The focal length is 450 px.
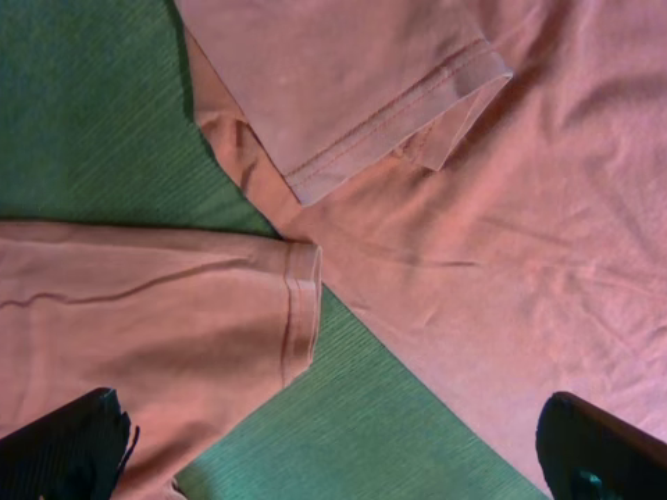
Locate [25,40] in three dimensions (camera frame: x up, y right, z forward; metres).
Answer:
(0.096, -0.142, 0.204)

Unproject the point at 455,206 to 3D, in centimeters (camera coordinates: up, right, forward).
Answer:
(2.2, 6.0, 22.3)

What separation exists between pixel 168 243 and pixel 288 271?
0.062m

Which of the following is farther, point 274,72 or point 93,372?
point 93,372

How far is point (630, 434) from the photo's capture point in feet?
0.236

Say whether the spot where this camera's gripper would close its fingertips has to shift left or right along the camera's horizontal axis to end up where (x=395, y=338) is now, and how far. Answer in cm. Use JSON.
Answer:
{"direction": "right", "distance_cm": 3.4}

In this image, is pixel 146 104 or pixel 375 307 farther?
pixel 375 307

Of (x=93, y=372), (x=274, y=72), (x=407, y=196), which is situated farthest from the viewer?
(x=93, y=372)

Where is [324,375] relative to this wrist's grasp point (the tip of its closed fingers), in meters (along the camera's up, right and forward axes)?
(-0.035, -0.004, 0.153)

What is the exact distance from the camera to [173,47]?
8.09 inches

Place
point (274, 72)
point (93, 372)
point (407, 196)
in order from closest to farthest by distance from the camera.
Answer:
point (274, 72) → point (407, 196) → point (93, 372)

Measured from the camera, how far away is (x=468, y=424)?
10.12 inches

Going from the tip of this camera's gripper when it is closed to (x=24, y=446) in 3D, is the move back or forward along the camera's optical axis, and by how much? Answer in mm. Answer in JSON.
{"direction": "back", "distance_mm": 29}

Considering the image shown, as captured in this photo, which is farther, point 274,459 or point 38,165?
point 274,459

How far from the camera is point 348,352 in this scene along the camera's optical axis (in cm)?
24.5

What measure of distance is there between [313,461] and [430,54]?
22.6 centimetres

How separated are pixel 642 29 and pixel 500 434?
0.218 m

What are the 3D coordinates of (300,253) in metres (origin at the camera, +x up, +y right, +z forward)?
(-0.002, -0.017, 0.230)

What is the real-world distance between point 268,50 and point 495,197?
0.418 ft

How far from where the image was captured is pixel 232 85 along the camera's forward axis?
0.200 meters

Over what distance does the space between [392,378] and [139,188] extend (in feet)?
0.545

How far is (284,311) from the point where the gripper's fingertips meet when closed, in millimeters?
145

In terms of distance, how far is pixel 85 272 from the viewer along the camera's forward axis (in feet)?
0.759

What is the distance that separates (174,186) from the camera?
0.222 meters

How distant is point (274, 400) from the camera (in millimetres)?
252

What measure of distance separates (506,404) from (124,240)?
0.225 m

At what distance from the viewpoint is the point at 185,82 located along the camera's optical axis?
0.687ft
